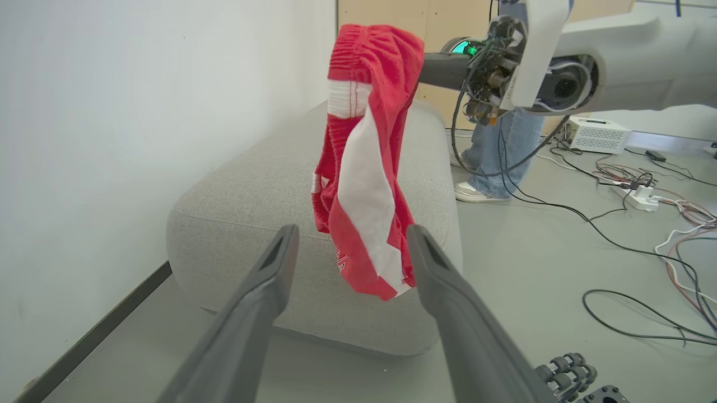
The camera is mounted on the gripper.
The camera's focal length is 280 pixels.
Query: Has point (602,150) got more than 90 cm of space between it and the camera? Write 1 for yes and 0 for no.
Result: 1
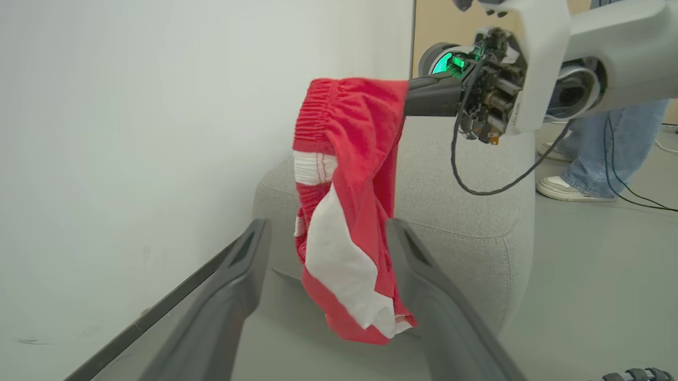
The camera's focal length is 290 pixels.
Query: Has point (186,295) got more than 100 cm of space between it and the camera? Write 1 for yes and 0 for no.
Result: 0
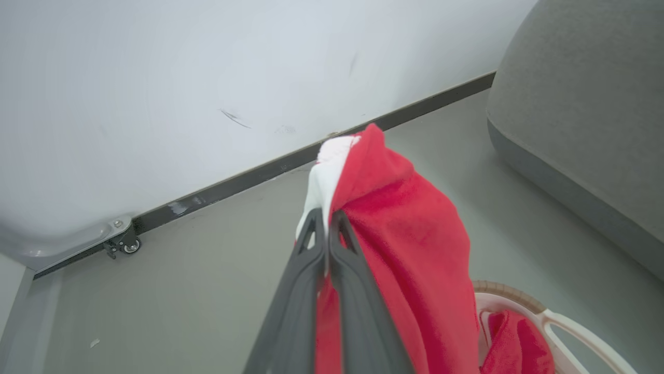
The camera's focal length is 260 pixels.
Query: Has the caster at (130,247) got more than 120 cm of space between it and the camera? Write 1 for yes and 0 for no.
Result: 0
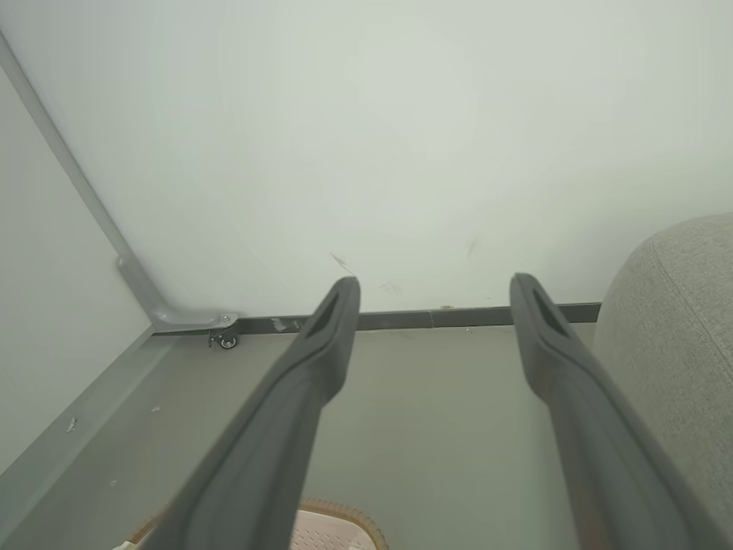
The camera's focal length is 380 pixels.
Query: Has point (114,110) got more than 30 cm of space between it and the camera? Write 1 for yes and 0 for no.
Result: 1
